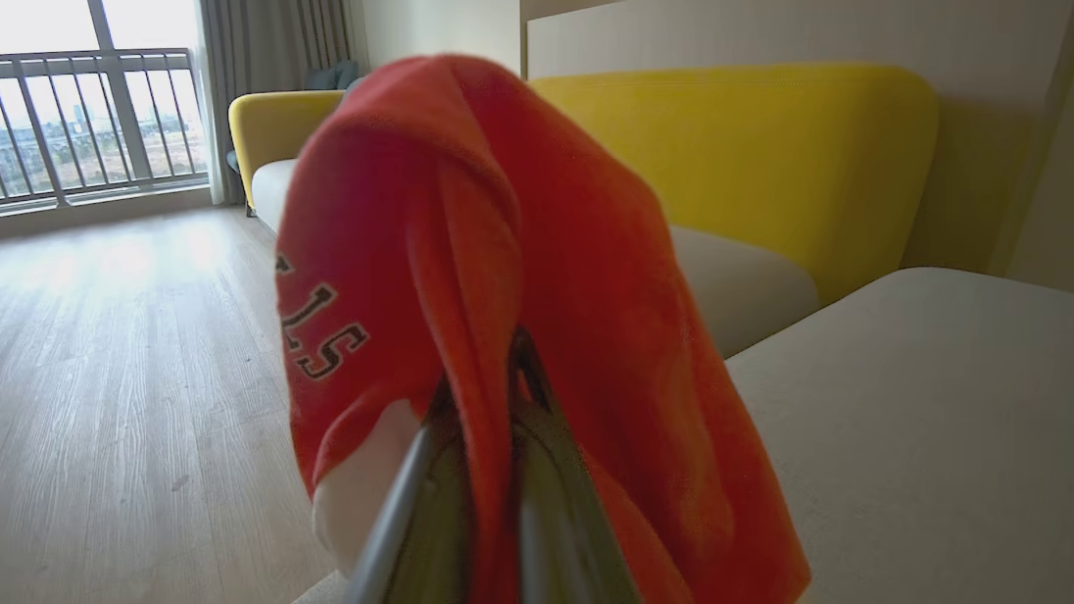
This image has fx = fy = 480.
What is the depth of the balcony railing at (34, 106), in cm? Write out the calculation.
Real size ≈ 91.1 cm
Edges: (31, 53), (40, 205)
Size in the image = √((40 - 31)² + (205 - 53)²) = 152 px
Depth = focal length · real size / size in the image = 480 · 91.1 / 152 = 287.7 cm
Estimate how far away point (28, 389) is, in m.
1.198
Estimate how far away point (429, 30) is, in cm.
255.5
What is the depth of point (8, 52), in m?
2.745
